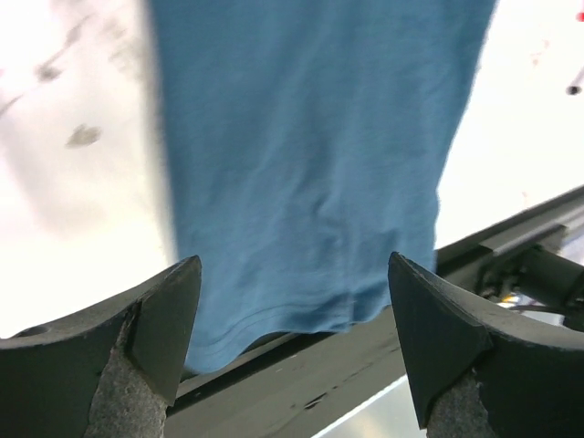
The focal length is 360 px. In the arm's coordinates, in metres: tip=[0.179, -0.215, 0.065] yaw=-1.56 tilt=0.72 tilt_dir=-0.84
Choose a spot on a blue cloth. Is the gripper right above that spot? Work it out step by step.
Blue cloth: at (313, 111)
Where the gripper would land: (242, 223)
Error right in the picture ~ 0.046 m
Error up in the picture ~ 0.054 m
Picture right, in the arm's axes = (cos(yaw), sin(yaw)) = (cos(-1.56), sin(-1.56)) = (0.011, -1.000)
Picture up, in the arm's axes = (-sin(yaw), cos(yaw)) = (1.000, 0.011)
Move = error right * picture right + error up * picture up = 0.046 * (0.011, -1.000) + 0.054 * (1.000, 0.011) = (0.055, -0.045) m
Target = tip + move = (0.179, -0.215) + (0.055, -0.045) = (0.234, -0.260) m
Length of the move = sqrt(0.055**2 + (-0.045)**2) = 0.071 m
Lined up (within 0.02 m)? 0.071 >= 0.02, so no
